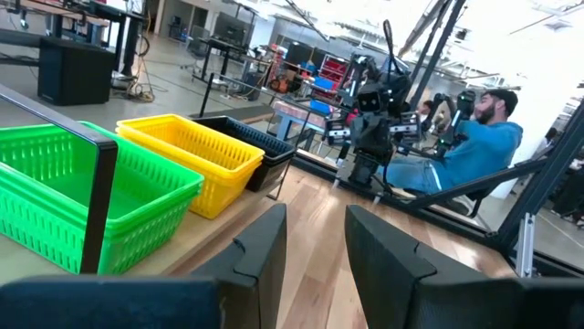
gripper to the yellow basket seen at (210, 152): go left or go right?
Left
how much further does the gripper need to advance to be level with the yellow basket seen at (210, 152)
Approximately 31.1 cm
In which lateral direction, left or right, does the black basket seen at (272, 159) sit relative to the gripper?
Left
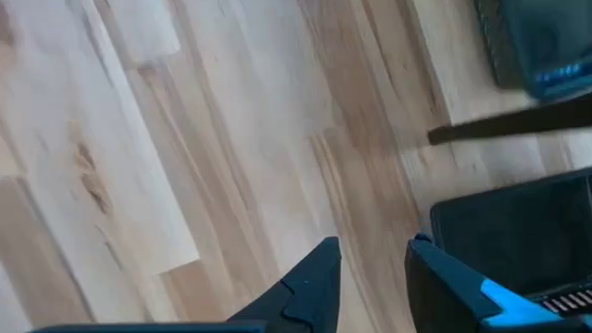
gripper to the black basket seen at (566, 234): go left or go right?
Right
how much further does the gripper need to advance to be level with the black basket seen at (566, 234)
Approximately 14.3 cm
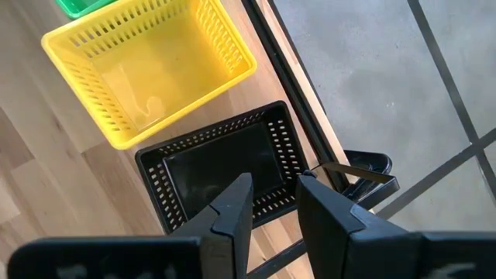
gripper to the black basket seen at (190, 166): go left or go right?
Left
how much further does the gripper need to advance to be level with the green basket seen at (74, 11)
Approximately 17.9 cm
